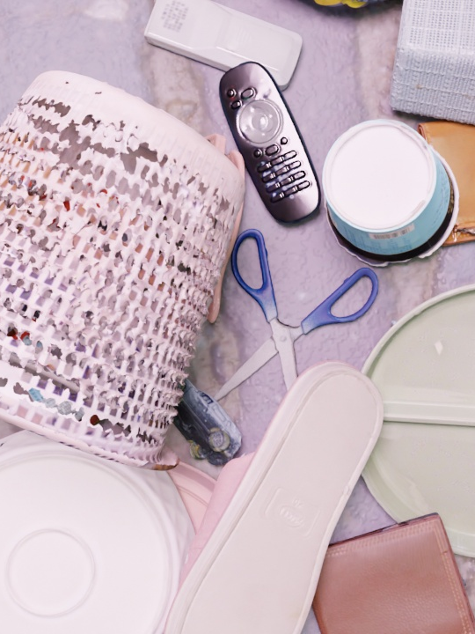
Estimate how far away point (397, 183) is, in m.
0.553
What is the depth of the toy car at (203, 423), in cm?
63.8
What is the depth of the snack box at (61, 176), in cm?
62.5
